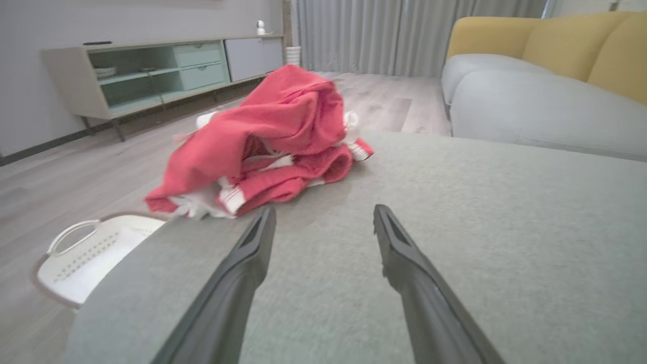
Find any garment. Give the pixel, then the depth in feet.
(272,141), 0.8 ft
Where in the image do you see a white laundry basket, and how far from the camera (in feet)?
(86,255), 1.8 ft
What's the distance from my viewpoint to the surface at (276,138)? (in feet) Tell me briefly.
Close to 0.8 ft.
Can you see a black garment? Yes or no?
No
